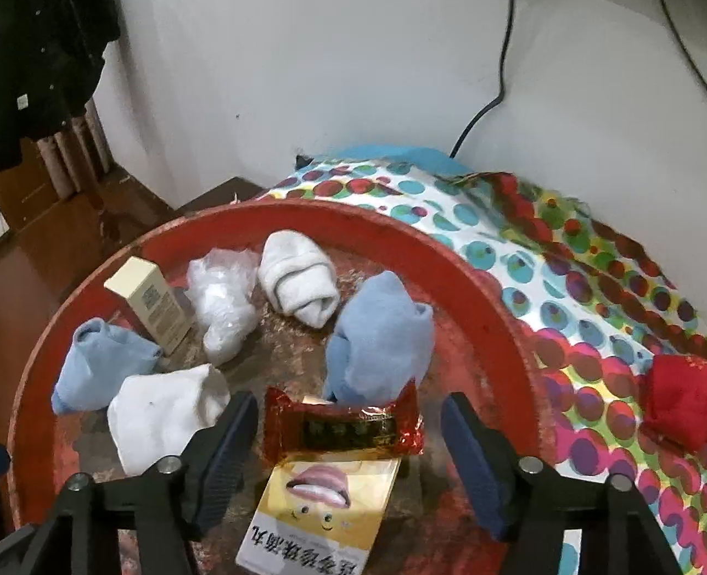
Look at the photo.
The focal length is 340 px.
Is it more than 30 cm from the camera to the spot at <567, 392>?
Nope.
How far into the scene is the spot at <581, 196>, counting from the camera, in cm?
About 25.7 cm.
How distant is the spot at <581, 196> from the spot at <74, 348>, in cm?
About 40.2 cm.
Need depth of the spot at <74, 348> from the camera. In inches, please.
About 5.4 in.
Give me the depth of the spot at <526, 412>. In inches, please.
About 5.7 in.
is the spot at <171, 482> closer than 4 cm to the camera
Nope.
